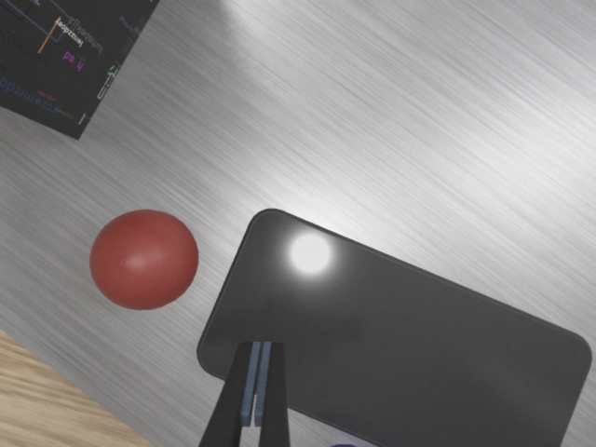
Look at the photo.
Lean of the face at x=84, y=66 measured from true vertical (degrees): 0
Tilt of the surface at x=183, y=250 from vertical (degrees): 25
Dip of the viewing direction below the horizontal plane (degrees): 88
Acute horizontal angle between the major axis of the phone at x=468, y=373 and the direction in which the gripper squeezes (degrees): 22
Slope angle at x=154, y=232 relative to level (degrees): 44
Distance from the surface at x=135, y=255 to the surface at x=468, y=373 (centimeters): 13
